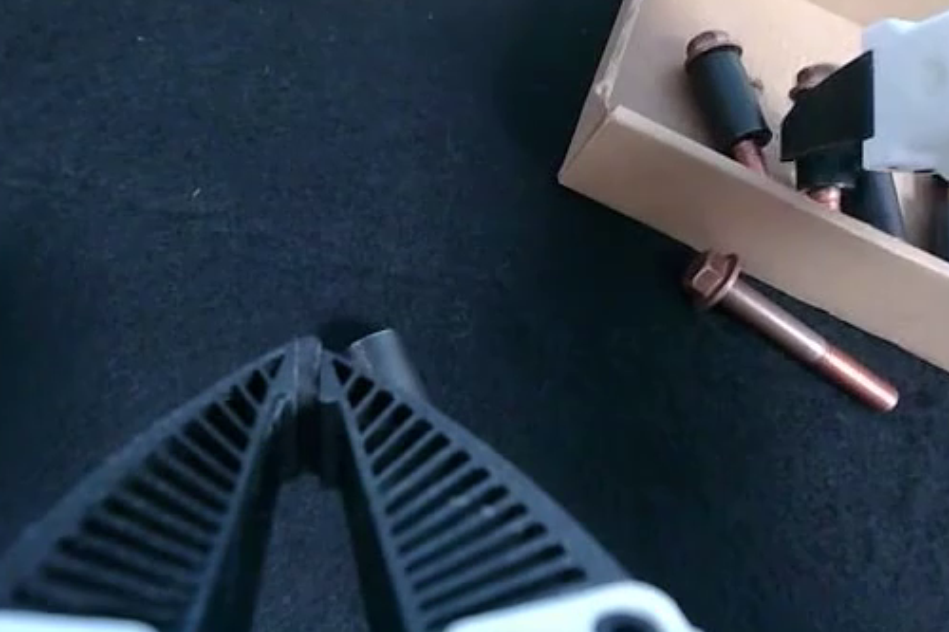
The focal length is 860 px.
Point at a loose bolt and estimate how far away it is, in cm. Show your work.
Pixel: (790, 344)
Edges: (691, 264), (891, 385)
Size in the image = √((891 − 691)² + (385 − 264)²) = 234 px
Real size ≈ 6.8 cm
Depth = focal length × real size / size in the image = 860 × 6.8 / 234 = 25.0 cm
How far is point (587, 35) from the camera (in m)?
0.312
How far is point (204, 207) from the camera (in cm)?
24.4
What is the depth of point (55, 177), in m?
0.238
